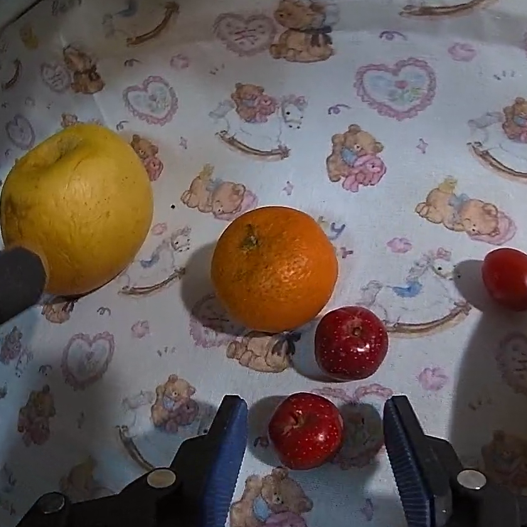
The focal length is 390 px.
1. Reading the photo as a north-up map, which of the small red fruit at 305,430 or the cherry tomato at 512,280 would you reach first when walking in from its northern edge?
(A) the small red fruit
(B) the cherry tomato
(B) the cherry tomato
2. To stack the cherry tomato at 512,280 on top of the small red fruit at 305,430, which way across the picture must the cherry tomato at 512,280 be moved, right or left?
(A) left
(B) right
(A) left
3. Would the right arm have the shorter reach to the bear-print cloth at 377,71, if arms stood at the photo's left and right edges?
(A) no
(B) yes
(B) yes
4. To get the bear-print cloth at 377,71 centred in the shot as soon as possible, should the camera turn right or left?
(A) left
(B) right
(B) right
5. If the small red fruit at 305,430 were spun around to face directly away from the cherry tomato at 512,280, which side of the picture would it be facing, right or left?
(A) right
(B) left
(B) left
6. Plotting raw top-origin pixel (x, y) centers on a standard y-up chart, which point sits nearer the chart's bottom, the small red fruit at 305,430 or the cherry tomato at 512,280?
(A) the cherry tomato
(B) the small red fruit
(A) the cherry tomato
